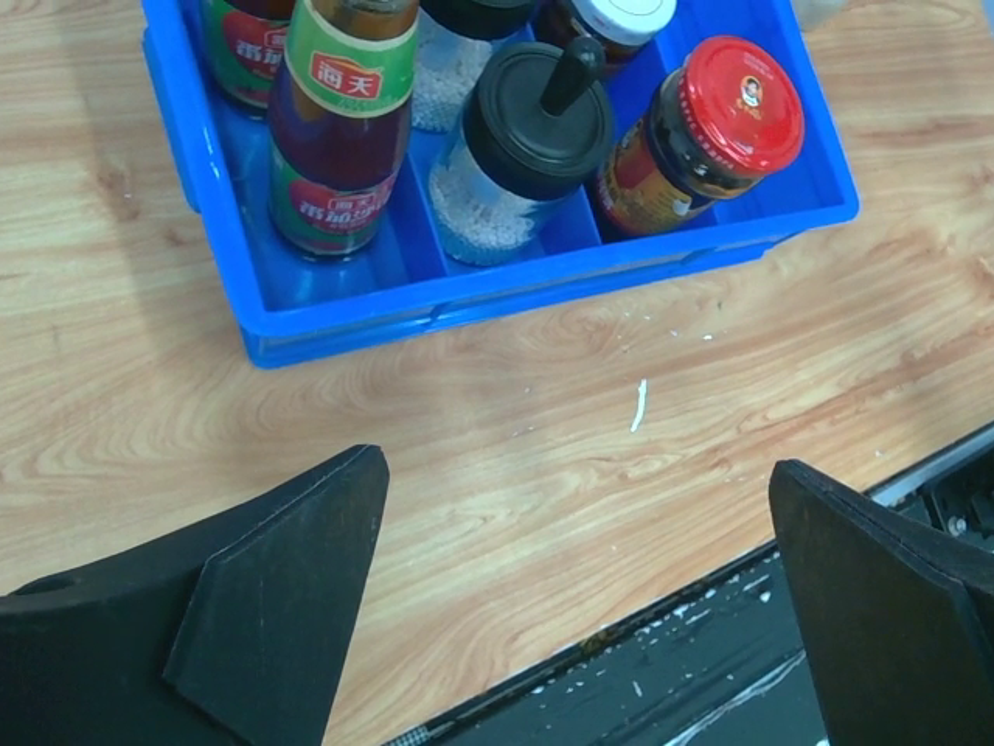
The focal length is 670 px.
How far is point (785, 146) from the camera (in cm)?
29.8
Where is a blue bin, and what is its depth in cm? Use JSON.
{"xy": [316, 311], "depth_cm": 25.5}
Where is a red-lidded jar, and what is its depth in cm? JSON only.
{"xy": [713, 139], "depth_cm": 28.2}
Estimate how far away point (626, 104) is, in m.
0.419
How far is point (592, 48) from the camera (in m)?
0.245
